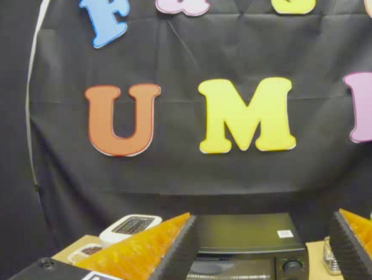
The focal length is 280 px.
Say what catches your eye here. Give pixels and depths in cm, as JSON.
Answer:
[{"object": "dark screen", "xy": [129, 226], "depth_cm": 74.0}, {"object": "small black box-shaped toaster oven", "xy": [245, 263], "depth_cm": 48.0}]

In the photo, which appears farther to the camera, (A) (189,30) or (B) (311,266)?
(A) (189,30)

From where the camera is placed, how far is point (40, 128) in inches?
43.42

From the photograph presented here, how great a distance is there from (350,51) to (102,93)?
102.3 centimetres

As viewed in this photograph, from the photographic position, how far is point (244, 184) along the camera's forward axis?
0.96m

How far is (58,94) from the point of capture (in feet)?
3.68

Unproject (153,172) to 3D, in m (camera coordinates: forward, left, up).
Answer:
(1.024, 0.123, -0.137)

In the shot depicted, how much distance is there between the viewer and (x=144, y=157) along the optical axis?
1.03 m

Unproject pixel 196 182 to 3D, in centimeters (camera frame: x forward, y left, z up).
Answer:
(99.3, -3.2, -17.2)

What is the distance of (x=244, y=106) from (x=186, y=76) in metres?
0.26

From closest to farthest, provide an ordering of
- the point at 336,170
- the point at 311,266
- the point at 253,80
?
the point at 311,266 → the point at 336,170 → the point at 253,80

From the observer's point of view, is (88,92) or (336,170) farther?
(88,92)

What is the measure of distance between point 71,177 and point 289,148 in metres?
0.86

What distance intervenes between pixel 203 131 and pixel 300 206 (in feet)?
1.54

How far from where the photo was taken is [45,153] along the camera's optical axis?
1.11 m

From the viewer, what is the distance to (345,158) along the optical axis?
2.865 feet

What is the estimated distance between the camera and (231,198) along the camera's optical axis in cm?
95.8

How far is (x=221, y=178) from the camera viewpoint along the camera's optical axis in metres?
0.98
